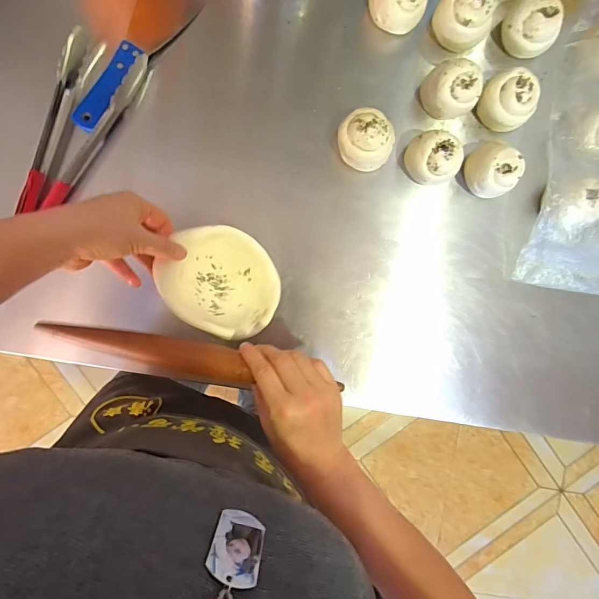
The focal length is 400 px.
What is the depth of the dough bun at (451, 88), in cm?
47.2
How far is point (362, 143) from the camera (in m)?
0.45
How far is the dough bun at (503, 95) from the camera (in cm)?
47.6
